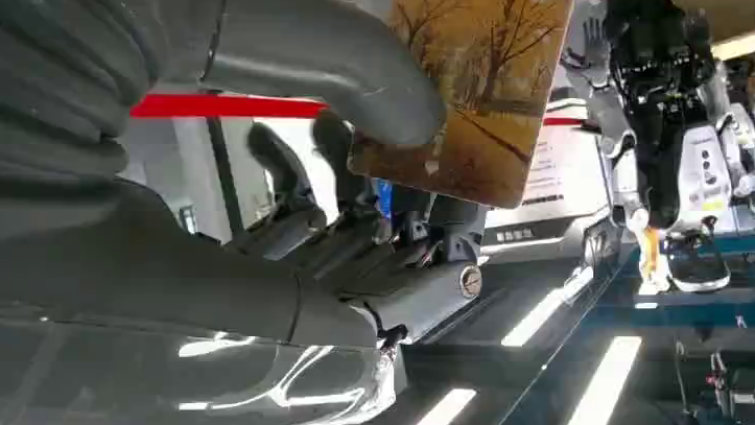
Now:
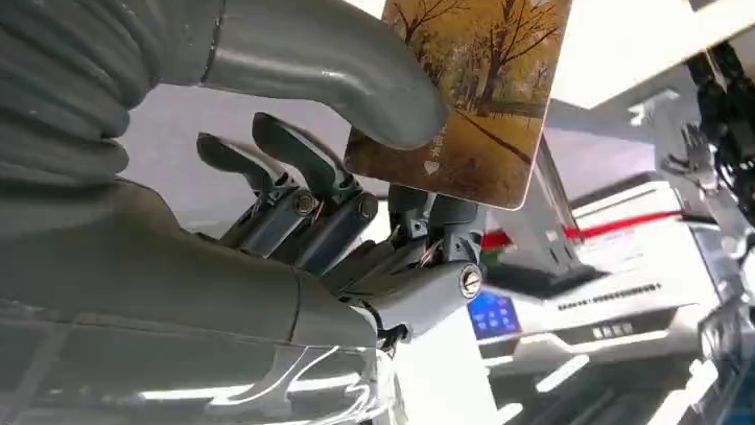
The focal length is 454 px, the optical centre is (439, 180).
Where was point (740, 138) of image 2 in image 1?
[639, 40]
